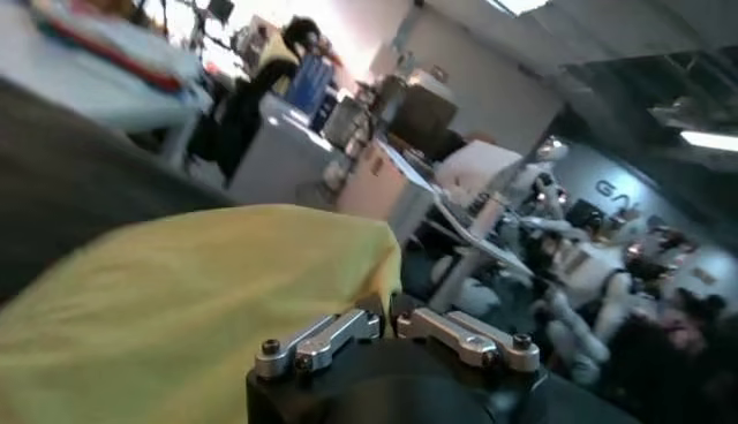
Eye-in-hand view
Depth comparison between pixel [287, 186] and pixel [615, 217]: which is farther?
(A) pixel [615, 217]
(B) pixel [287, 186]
(B) pixel [287, 186]

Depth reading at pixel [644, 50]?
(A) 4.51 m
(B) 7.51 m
(A) 4.51 m

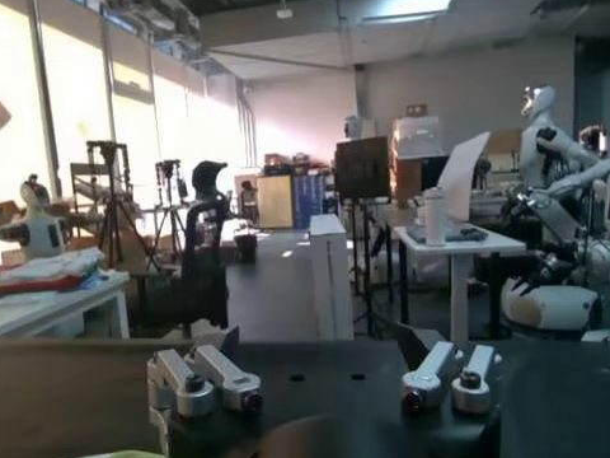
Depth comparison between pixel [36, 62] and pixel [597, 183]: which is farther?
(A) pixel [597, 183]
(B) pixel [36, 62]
(B) pixel [36, 62]

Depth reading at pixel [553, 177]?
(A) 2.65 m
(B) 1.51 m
(A) 2.65 m

